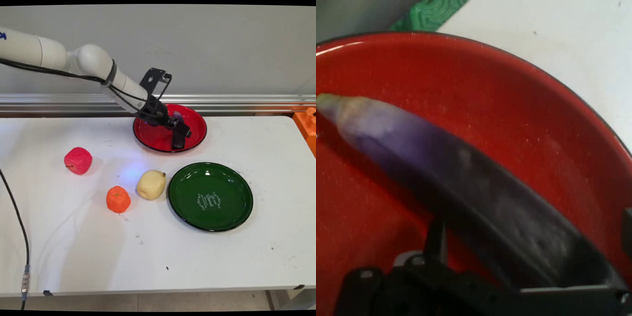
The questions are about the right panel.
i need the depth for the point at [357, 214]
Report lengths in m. 0.21 metres
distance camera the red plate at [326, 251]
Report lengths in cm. 19 centimetres
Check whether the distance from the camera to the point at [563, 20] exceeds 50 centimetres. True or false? False
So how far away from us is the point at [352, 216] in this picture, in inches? 8 inches
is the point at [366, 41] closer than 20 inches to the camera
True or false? True
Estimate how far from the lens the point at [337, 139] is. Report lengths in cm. 22 centimetres
